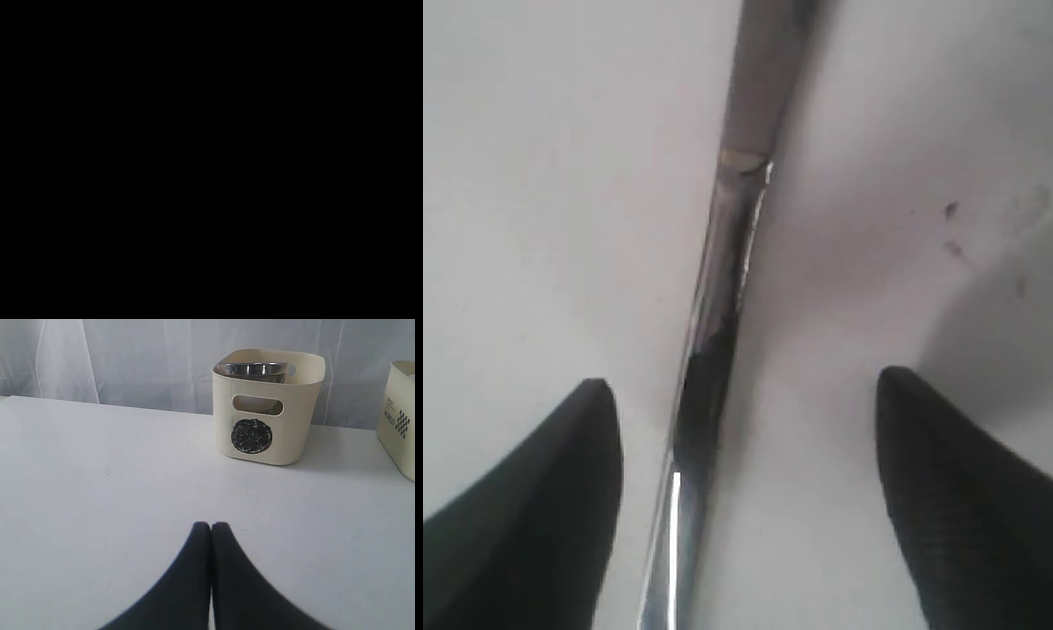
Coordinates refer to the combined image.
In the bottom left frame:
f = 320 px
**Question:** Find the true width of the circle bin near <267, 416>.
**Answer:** About 7.1 inches

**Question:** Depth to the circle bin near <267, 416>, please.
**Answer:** About 21.7 inches

